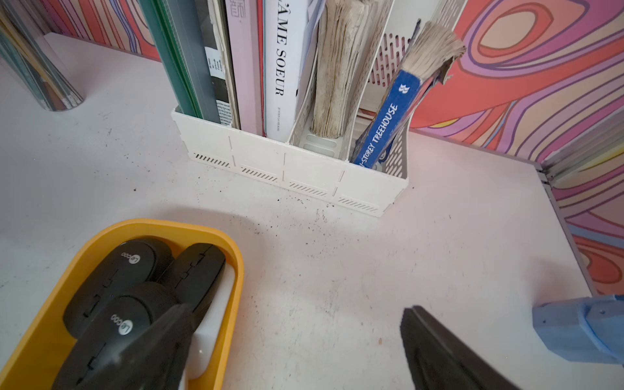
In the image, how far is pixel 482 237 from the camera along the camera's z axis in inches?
14.42

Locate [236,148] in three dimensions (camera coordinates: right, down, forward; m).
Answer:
(-0.095, -0.061, 0.311)

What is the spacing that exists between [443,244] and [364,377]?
0.722 ft

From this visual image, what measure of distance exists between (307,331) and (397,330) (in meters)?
0.115

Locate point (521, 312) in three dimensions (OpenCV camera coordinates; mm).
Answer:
(311, 155, 309)

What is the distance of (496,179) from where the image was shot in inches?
17.51

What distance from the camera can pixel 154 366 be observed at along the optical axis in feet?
0.238

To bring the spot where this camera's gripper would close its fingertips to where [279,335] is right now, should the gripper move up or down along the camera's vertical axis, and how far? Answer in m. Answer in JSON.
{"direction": "down", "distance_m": 0.103}

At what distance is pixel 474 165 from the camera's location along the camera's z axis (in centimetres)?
45.7

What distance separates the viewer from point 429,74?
20.7 centimetres

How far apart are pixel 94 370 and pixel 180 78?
0.931ft

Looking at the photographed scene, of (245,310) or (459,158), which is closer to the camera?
(245,310)

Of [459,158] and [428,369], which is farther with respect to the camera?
[459,158]

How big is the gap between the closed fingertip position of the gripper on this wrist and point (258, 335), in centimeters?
19.3

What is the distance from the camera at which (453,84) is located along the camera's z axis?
0.422 metres

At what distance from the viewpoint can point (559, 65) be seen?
36.5cm

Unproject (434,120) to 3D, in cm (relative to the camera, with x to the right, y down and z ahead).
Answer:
(29.3, -15.4, 48.3)

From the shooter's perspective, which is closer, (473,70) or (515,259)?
(515,259)

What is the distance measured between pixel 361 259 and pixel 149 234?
271 millimetres

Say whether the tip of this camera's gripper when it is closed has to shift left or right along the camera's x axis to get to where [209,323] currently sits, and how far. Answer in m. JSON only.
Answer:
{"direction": "left", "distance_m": 0.097}

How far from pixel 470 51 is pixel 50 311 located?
2.090ft

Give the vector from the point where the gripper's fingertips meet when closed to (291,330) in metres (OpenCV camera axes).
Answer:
(-0.014, 0.099, 0.164)

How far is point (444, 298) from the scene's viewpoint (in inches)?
11.98

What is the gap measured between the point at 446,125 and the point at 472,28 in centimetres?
17.4

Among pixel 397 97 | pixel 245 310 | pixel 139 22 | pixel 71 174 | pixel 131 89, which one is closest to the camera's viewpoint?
pixel 397 97

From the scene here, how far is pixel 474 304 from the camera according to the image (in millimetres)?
306

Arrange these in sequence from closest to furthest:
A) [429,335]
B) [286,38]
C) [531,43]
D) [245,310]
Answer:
[429,335] → [286,38] → [245,310] → [531,43]
